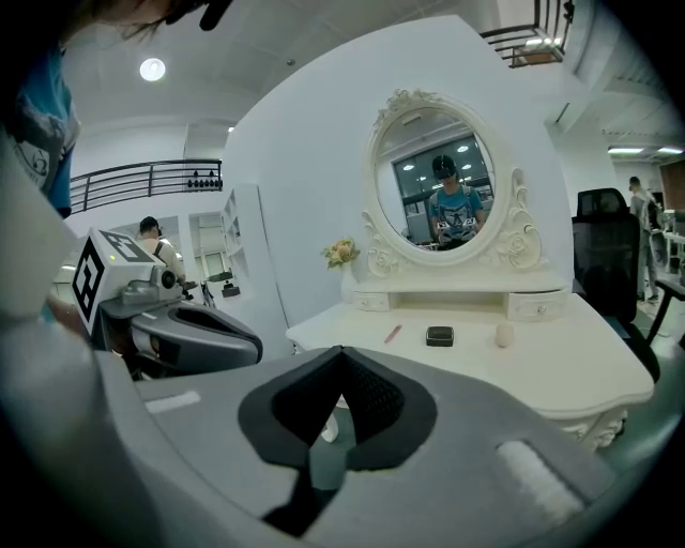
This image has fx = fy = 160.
Prompt: Need to know the nearer one: the point at 277,139 or the point at 196,213. Format: JSON
Response: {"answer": "point at 277,139"}

Prompt: If I'm looking through this camera, how far away is the point at 332,125? [centimetres] A rough figure will do. Format: JSON
Response: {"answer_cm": 70}

Prompt: Say whether the point at 260,260 is located less than 300 cm from the camera that shot this. Format: JSON
Response: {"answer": true}

Prompt: how far away is the point at 300,248 from the camera in this shot
[centimetres] A rough figure will do. Format: JSON
Response: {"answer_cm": 115}

Prompt: What's the camera's distance to the point at 467,211? [centimetres] A rough figure will do. Format: JSON
Response: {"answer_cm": 47}

